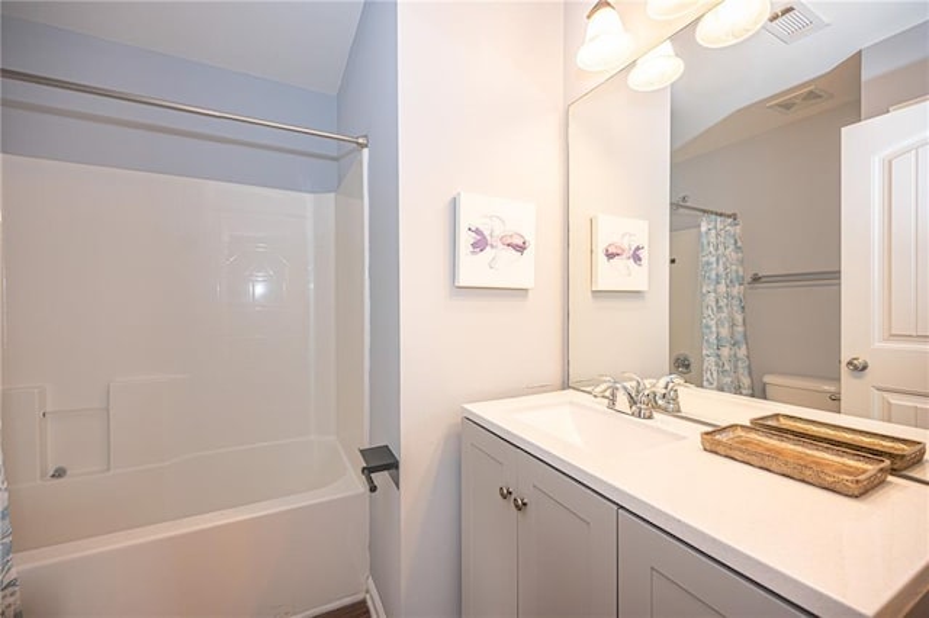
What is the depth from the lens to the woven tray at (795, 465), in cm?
70.9
